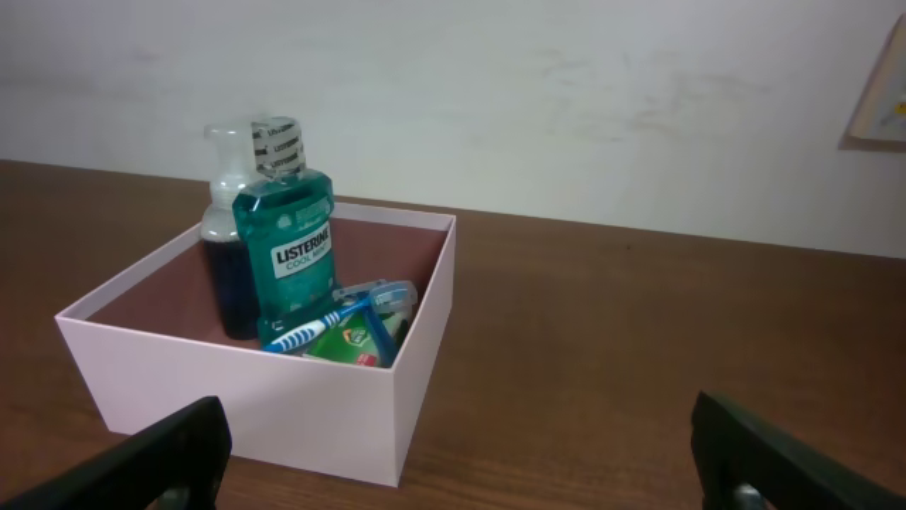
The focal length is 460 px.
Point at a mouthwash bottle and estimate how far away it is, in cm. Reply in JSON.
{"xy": [285, 206], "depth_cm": 31.2}
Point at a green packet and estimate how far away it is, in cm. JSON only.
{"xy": [344, 346], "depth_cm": 34.0}
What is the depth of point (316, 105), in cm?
61.5
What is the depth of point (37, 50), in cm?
64.8
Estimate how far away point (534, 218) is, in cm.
62.1
